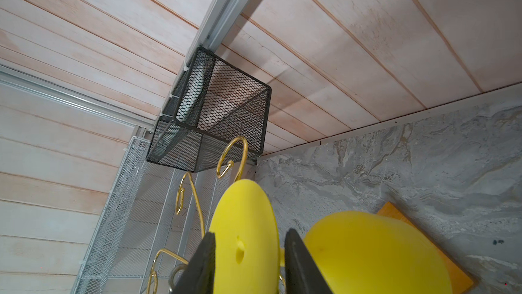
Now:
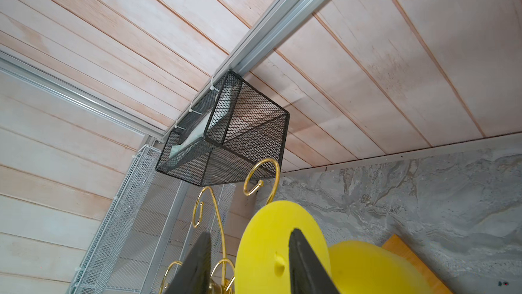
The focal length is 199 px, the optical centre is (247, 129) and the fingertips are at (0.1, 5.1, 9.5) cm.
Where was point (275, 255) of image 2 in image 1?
[237, 240]
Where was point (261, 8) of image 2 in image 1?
out of view
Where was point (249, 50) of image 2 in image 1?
[215, 20]
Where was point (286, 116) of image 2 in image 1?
[268, 91]
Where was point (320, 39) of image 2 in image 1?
[295, 0]
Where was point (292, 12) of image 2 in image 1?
out of view
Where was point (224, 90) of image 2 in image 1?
[194, 69]
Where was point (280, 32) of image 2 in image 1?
out of view
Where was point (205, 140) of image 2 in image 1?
[176, 124]
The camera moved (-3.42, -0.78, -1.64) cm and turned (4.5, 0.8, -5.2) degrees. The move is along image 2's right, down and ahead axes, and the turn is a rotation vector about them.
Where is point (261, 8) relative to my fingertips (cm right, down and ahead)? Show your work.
Match in image 1: out of view, so can't triangulate
Estimated depth ≈ 26.8 cm
Right of the camera ≈ 2.0 cm
Down from the camera ≈ -15.3 cm
From the fingertips = (right, down, depth) - fingertips = (2.0, -15.3, 26.8) - (0.1, 5.1, 9.5) = (1.9, -20.4, 17.3) cm
Is that point where the fingertips would close? no
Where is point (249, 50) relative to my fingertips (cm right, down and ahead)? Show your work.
Match in image 1: (215, 20)
Lens distortion: small
Without the rotation = (215, 20) rotated by (-4.5, -0.8, 5.2) degrees = (222, 37)
Parallax in x = 222 - 249 = -27 px
Pixels from centre = 222 - 247 = -25 px
Depth = (focal length * move right - pixels from centre * move ahead) / parallax = (199 * (-3.42) - (-25) * (-1.64)) / (-27) = (-680.58 - 41) / (-27) = -721.58 / (-27) = 26.7 cm
Right of the camera ≈ 0.3 cm
Down from the camera ≈ -9.9 cm
From the fingertips = (right, down, depth) - fingertips = (0.3, -9.9, 26.7) - (0.1, 5.1, 9.5) = (0.2, -15.0, 17.2) cm
Is that point where the fingertips would close? no
